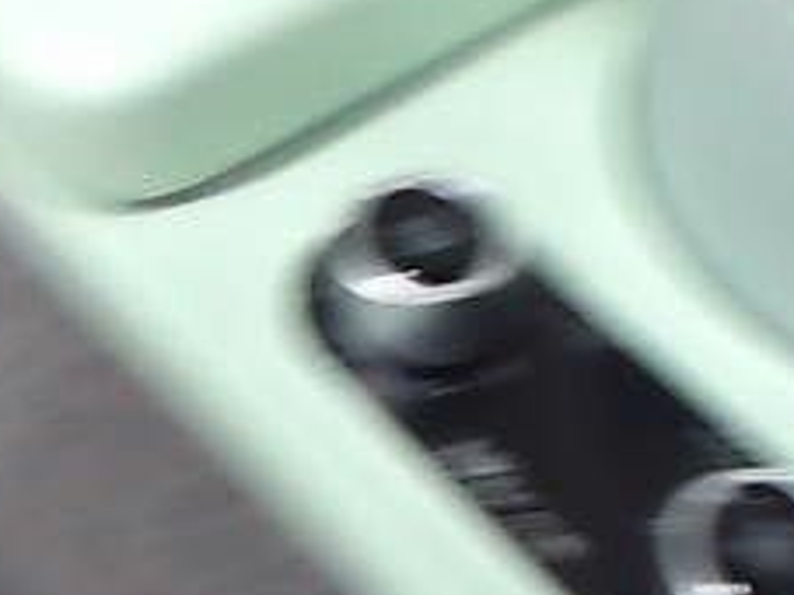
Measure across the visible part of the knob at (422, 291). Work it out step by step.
Physical span ≈ 3.7 cm
Edge pixels: (401, 182), (438, 370)
Span in the image = √((438 − 401)² + (370 − 182)²) = 192 px
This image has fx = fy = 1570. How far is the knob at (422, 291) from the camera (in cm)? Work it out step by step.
Distance = focal length × physical span / span in the image = 1570 × 3.7 / 192 = 30.3 cm
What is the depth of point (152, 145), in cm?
30.5
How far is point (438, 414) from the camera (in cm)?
28.7
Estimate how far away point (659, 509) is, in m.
0.276
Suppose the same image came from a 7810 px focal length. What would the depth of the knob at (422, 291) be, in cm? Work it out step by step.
Distance = focal length × physical span / span in the image = 7810 × 3.7 / 192 = 150.5 cm
